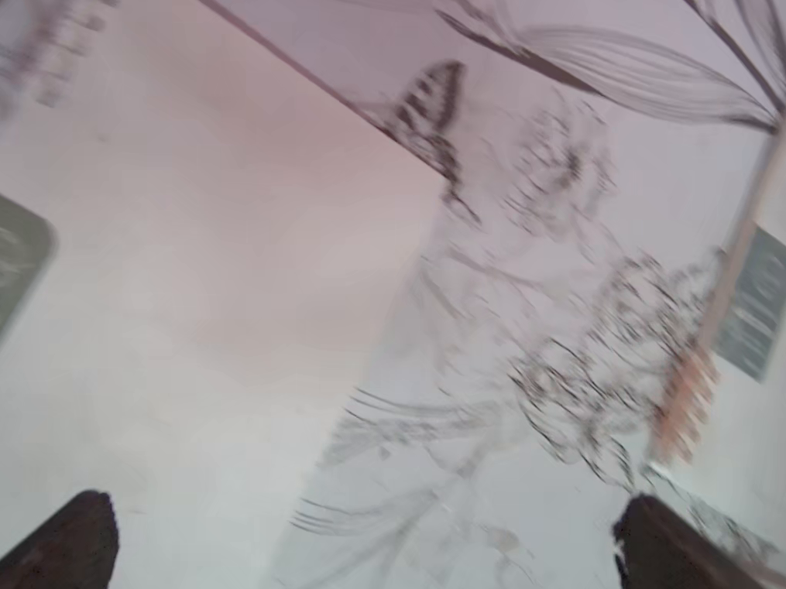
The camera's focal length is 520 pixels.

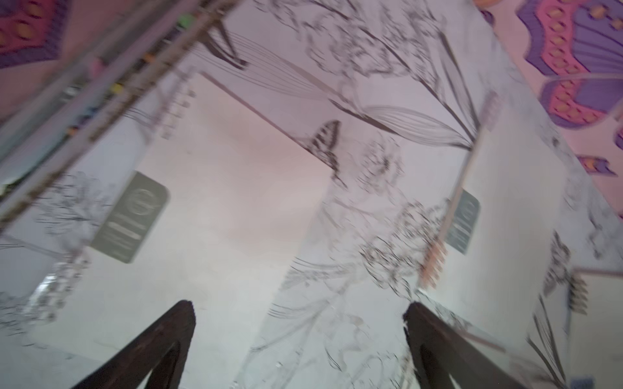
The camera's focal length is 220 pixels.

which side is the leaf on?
right
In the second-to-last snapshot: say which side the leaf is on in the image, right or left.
right
